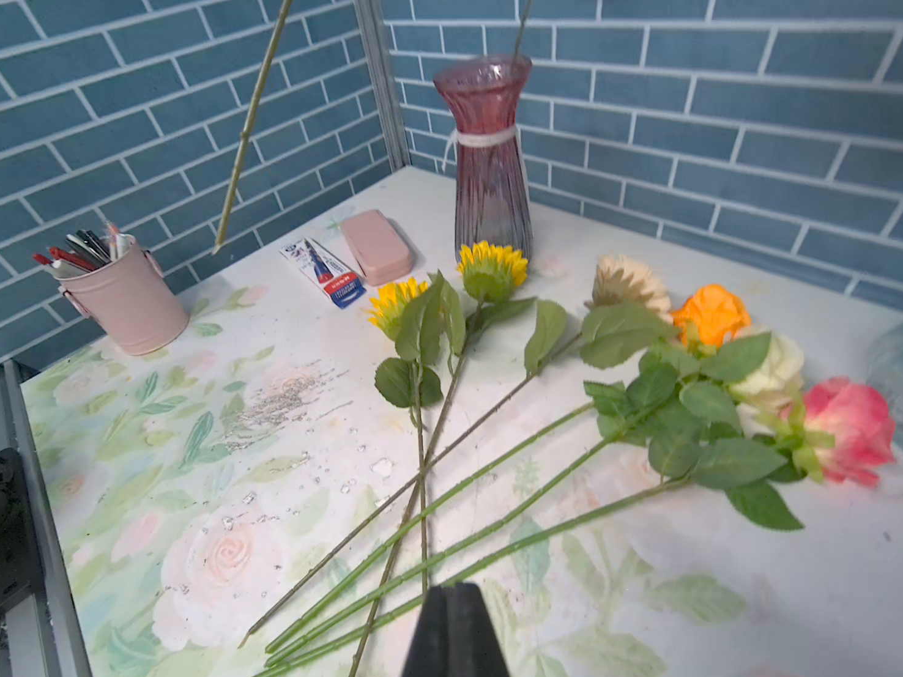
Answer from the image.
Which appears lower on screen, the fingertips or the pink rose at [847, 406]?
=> The fingertips
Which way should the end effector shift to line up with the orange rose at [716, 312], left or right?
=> Right
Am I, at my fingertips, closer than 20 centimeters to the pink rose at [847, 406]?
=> No
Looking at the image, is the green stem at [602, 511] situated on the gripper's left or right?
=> Right
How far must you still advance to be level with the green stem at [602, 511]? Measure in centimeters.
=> Approximately 18.3 centimeters
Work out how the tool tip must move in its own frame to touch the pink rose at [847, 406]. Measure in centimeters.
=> 29.0 centimeters right, 7.0 centimeters down, 19.5 centimeters forward
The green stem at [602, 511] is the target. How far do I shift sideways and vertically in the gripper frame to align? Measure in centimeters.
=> 12.3 centimeters right, 15.3 centimeters down
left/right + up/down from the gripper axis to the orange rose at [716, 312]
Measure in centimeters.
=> 25.0 centimeters right, 4.2 centimeters down
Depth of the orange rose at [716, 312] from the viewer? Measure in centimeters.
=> Approximately 38.3 centimeters
